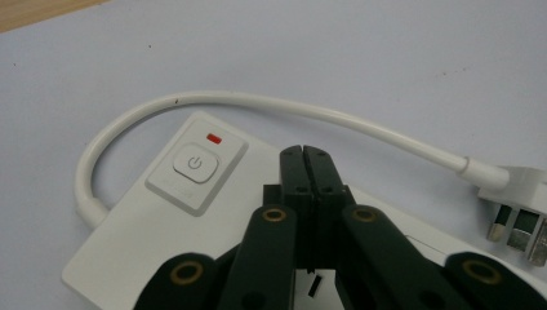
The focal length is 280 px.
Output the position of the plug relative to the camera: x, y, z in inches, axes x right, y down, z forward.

(3.9, 0.7, 4.4)

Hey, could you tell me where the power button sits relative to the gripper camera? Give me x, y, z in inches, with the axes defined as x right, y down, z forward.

(-1.3, 0.1, 4.6)

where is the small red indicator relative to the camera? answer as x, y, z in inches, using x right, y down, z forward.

(-1.0, -0.3, 4.9)

